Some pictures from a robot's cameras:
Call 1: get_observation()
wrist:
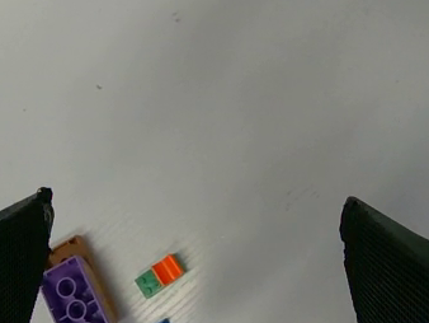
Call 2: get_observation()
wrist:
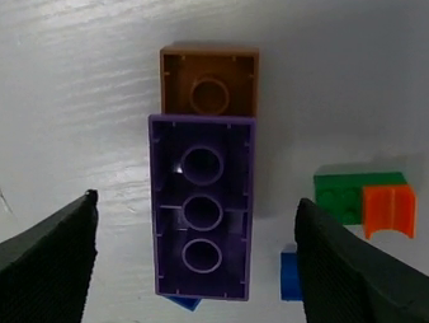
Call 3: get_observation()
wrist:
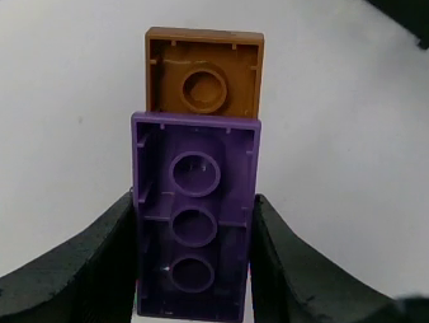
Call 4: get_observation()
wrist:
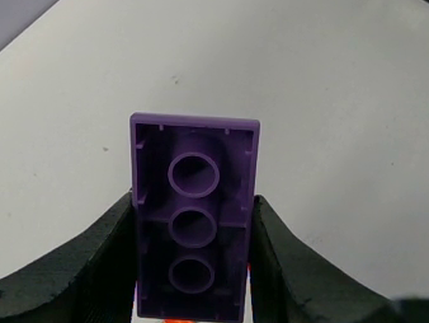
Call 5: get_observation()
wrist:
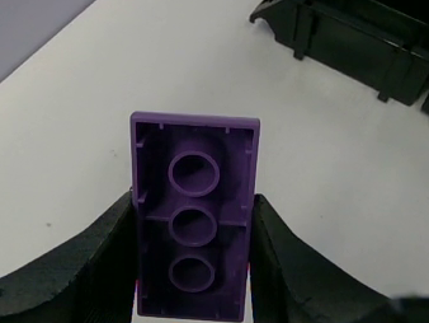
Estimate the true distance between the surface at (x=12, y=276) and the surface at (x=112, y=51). 431 mm
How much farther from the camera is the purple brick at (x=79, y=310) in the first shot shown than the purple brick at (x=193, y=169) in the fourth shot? 195 mm
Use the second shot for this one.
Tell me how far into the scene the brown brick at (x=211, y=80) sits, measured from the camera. 158 mm
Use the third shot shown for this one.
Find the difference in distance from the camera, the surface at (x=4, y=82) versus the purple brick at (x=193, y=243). 289 mm
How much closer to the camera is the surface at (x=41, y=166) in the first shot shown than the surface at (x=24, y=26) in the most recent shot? 93 mm
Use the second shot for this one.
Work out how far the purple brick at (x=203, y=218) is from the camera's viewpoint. 159 mm
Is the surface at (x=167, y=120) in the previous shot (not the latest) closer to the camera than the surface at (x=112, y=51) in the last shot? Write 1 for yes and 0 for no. 1
